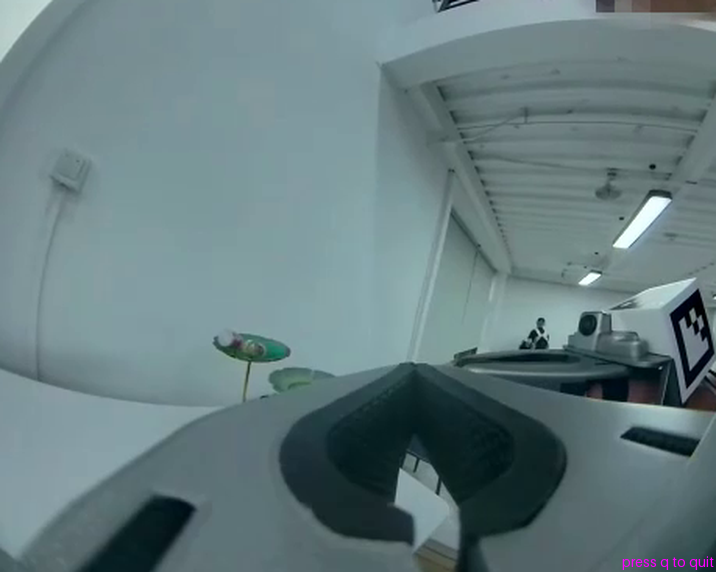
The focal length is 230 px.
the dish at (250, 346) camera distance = 535 millimetres
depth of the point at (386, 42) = 959 millimetres
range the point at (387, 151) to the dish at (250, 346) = 1193 millimetres
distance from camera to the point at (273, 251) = 882 millimetres
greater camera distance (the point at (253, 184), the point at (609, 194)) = The point at (609, 194)
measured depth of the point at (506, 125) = 1269 millimetres
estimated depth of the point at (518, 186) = 1948 millimetres
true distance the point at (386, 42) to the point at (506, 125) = 1054 millimetres
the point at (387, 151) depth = 1206 millimetres
